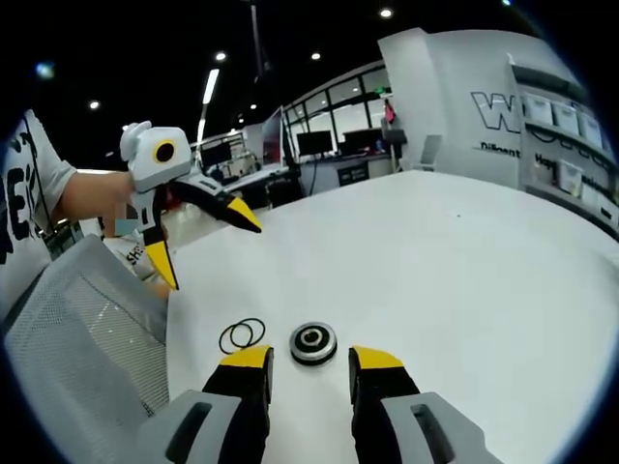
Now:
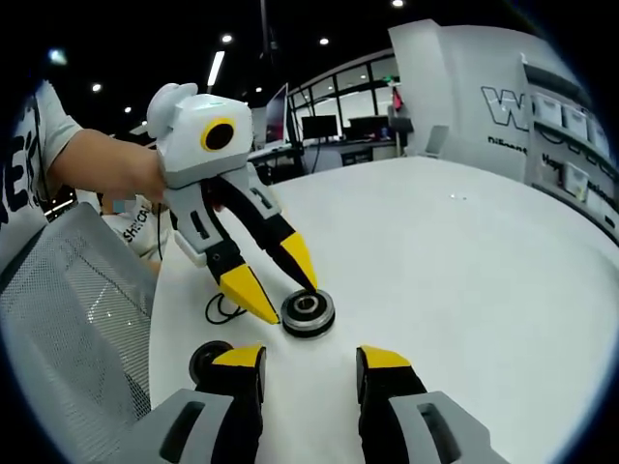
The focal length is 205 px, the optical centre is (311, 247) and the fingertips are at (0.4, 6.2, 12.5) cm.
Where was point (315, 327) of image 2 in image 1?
[320, 357]
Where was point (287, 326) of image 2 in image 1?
[295, 356]
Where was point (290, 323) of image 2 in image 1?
[298, 354]
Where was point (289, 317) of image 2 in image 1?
[297, 349]
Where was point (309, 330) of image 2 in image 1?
[314, 359]
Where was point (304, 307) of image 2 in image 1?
[309, 340]
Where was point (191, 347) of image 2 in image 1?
[207, 372]
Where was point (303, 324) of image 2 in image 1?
[309, 355]
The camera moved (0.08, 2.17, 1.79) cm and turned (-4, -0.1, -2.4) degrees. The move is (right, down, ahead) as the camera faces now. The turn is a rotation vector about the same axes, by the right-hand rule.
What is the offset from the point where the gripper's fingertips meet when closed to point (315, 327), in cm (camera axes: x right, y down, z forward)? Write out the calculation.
In image 1: (320, 357)
Lens distortion: too large to triangulate
Estimated depth ≈ 14.1 cm
Right of the camera ≈ 0.3 cm
Down from the camera ≈ 5.8 cm
Offset = (right, down, depth) - fingertips = (0.3, 5.8, 14.1) - (0.4, 6.2, 12.5) = (-0.1, -0.4, 1.6) cm
Would closing now pinch that exact spot? no
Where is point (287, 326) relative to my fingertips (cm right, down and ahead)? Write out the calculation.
In image 1: (295, 356)
Lens distortion: too large to triangulate
Estimated depth ≈ 14.7 cm
Right of the camera ≈ -1.8 cm
Down from the camera ≈ 6.0 cm
Offset = (right, down, depth) - fingertips = (-1.8, 6.0, 14.7) - (0.4, 6.2, 12.5) = (-2.2, -0.2, 2.2) cm
Would closing now pinch that exact spot? no
